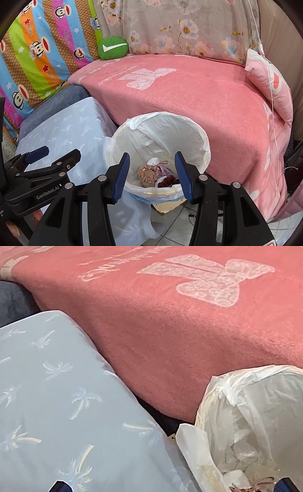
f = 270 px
[INFO] the surface at (x=63, y=330) to the surface at (x=109, y=397) dist (inches): 7.7
[INFO] the surface at (x=109, y=397) vs the surface at (x=246, y=361) closest: surface at (x=109, y=397)
[INFO] the surface at (x=185, y=246) compared to the surface at (x=209, y=283), nearer: surface at (x=209, y=283)
[INFO] the surface at (x=52, y=289) observed depth (inches): 24.0
[INFO] the surface at (x=147, y=297) depth from viewpoint (inches): 18.0
[INFO] the surface at (x=147, y=297) → the surface at (x=209, y=283) length (inches): 4.7
[INFO] the surface at (x=63, y=330) range from camera (inches): 18.2
